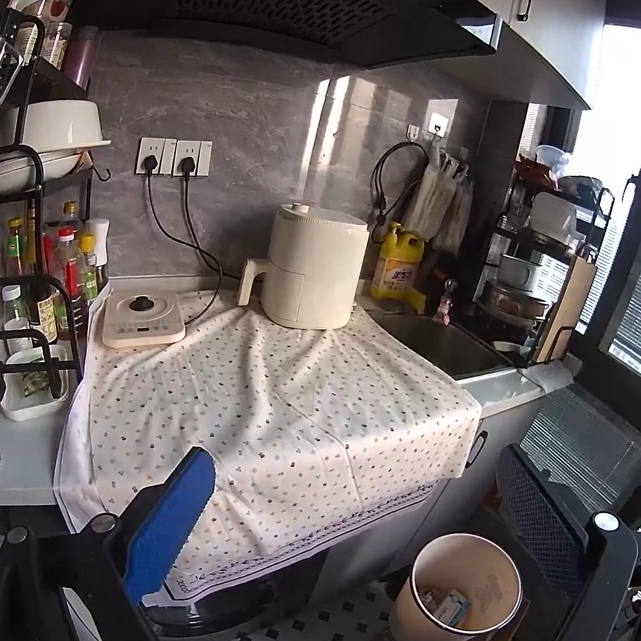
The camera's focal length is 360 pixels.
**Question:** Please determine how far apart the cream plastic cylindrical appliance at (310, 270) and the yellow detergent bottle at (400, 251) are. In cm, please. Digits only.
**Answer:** 40.8

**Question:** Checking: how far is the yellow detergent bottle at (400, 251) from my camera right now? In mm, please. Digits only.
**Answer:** 1042

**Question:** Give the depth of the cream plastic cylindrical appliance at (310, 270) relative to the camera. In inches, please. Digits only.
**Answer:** 28.8

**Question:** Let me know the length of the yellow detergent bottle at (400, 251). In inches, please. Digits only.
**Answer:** 8.5

